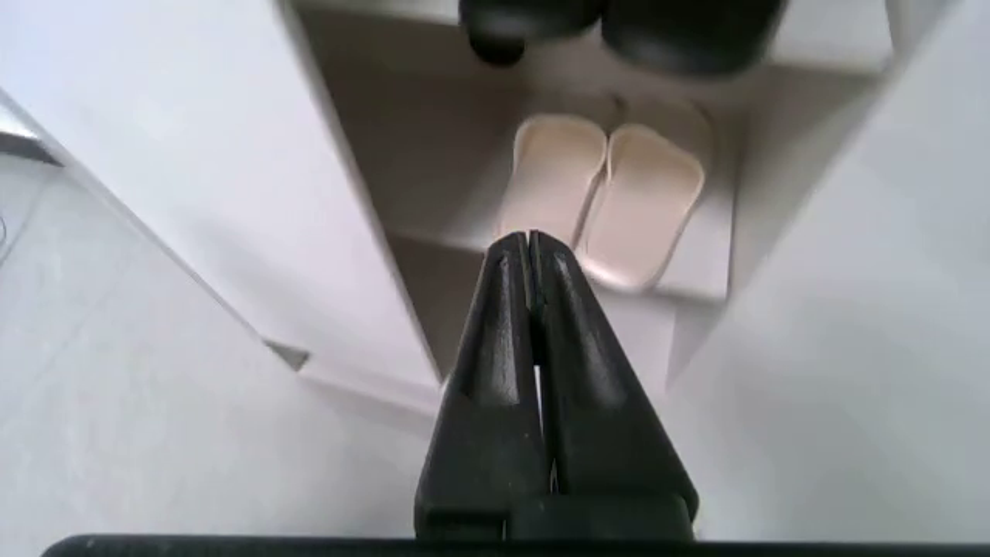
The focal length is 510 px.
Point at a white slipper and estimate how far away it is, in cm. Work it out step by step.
Position in the image: (647, 194)
Edge pixels: (595, 196), (683, 225)
Apparent size = √((683 − 595)² + (225 − 196)²) = 93 px
Real size ≈ 8.8 cm
Distance from the camera = focal length × real size ÷ apparent size = 510 × 8.8 ÷ 93 = 48.3 cm
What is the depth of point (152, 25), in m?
0.28
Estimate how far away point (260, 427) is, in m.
0.83
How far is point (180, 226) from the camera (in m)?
0.49
